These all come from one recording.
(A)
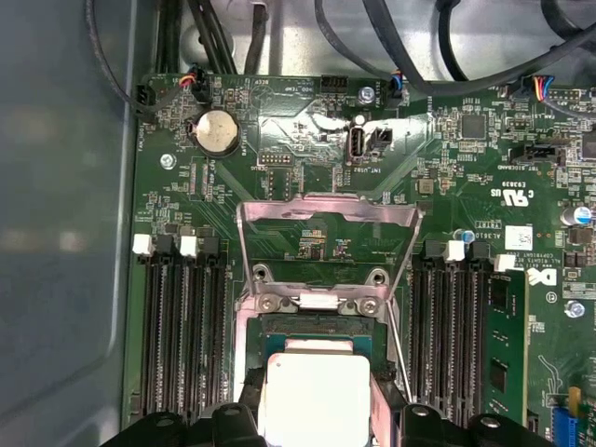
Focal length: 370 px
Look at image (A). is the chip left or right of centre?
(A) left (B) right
B
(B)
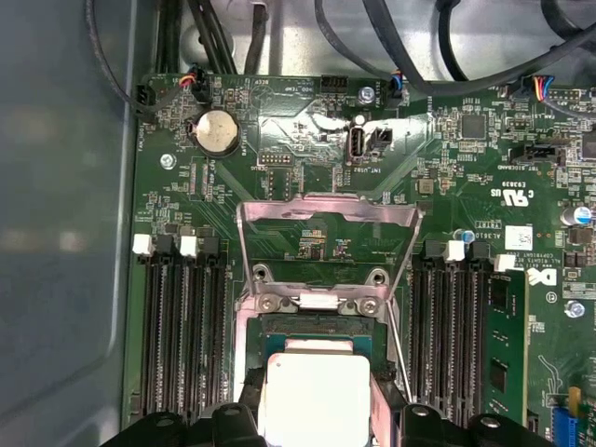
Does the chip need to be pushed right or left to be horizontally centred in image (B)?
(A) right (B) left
B
